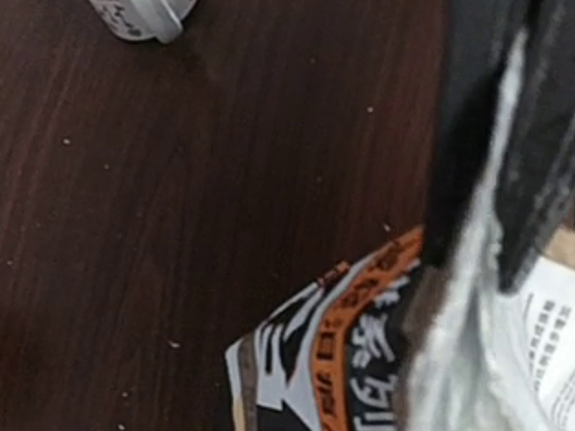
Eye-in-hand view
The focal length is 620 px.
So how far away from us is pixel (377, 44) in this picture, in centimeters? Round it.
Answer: Roughly 44 centimeters from the viewpoint.
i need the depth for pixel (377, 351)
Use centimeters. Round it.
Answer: About 11 centimeters.
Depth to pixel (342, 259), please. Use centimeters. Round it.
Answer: Roughly 39 centimeters.
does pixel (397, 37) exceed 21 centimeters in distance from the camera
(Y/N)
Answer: Y.
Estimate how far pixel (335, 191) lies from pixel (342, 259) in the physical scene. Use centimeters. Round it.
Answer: Around 5 centimeters, point to point.
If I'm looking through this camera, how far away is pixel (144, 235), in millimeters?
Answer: Its depth is about 433 millimeters.
